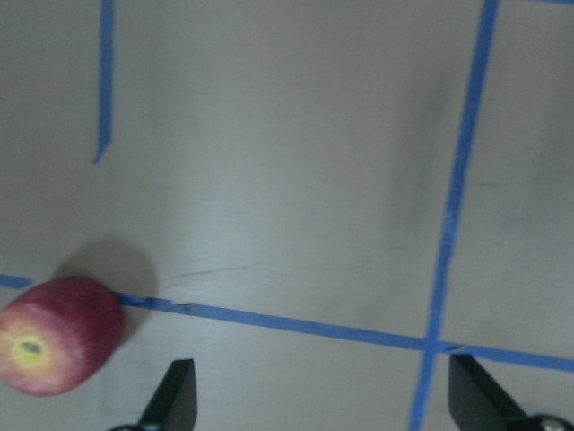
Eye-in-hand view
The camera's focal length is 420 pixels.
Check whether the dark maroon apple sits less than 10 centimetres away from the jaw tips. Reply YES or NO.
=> NO
